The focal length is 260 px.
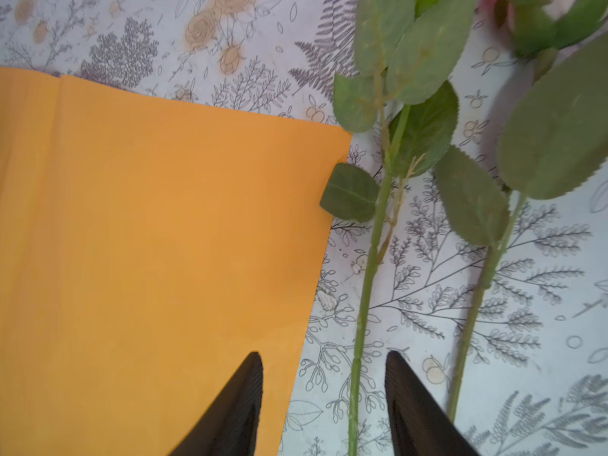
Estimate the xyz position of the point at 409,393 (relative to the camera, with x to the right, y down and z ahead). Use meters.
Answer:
(0.030, 0.044, 0.071)

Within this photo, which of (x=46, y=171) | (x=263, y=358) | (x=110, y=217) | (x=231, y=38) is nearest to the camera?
(x=263, y=358)

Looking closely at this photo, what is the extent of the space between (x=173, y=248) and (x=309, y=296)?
11.0 cm

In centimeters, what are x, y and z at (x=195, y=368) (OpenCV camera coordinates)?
(-7.5, 9.1, 18.8)

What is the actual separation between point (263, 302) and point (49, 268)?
7.96 inches

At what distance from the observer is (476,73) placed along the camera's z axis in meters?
0.14

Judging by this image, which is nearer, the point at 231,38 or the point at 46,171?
the point at 231,38

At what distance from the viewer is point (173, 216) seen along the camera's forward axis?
0.20 meters

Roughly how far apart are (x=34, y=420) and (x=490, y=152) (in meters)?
0.39

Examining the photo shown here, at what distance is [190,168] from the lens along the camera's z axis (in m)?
0.20

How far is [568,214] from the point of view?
121 mm

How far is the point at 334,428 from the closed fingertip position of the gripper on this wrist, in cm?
8.9

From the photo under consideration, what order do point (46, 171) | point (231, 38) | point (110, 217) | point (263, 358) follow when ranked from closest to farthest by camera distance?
point (263, 358) < point (231, 38) < point (110, 217) < point (46, 171)

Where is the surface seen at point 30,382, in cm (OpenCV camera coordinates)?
(-22.9, 12.2, 23.8)

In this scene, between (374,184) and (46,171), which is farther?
(46,171)

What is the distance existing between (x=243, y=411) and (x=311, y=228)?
0.10m

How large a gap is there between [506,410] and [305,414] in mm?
111

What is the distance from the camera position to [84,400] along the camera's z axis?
8.61 inches

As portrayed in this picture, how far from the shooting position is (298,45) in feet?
0.58

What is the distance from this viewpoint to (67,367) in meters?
0.23

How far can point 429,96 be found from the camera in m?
0.12

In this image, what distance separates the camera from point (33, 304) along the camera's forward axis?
0.24m

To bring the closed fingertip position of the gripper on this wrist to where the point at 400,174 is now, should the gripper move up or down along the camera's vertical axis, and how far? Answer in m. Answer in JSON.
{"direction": "up", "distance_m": 0.075}

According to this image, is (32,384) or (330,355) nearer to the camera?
(330,355)

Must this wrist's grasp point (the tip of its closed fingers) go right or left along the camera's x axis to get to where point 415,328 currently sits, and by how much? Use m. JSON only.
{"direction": "right", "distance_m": 0.057}

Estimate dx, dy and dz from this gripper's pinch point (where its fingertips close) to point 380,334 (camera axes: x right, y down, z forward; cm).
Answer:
(3.9, 1.0, 5.4)

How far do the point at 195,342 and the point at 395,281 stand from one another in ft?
0.47
